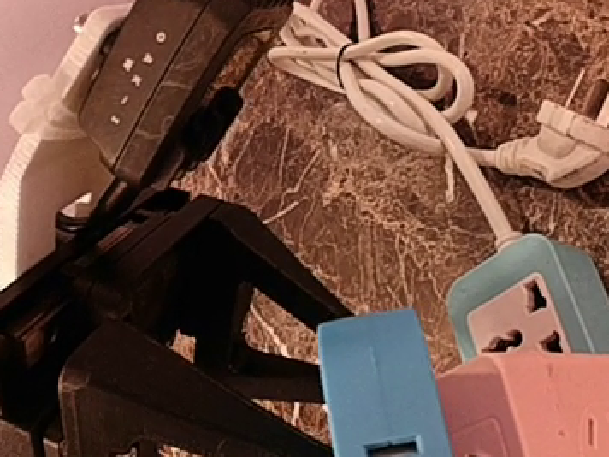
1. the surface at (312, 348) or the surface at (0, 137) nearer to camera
The surface at (312, 348)
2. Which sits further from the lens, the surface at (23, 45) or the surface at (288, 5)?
The surface at (23, 45)
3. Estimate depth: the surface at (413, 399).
8.6 cm
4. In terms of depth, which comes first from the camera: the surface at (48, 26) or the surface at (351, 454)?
The surface at (351, 454)
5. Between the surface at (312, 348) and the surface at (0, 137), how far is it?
43.8 cm
